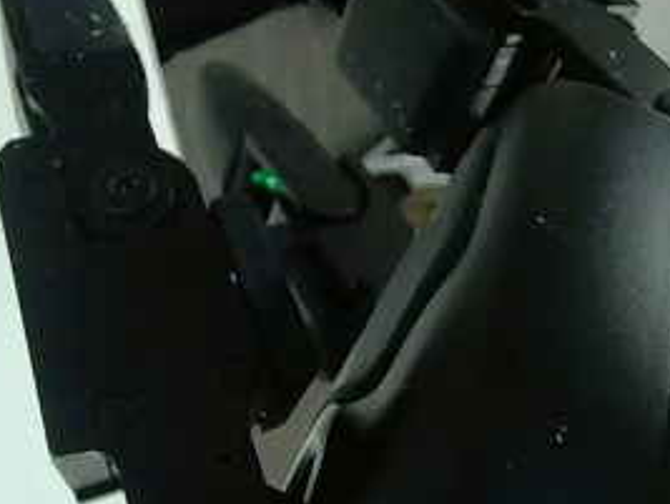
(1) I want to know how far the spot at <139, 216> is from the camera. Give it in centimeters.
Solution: The spot at <139, 216> sits about 8.4cm away.
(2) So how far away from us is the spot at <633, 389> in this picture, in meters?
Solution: I'd say 0.062m.
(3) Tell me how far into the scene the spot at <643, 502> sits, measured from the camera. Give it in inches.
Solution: It's 2.3in away.
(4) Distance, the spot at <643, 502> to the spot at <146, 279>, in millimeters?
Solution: I'd say 52mm.
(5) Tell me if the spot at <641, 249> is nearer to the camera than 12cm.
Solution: Yep.
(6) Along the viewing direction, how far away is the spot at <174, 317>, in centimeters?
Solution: Depth: 8.0cm.
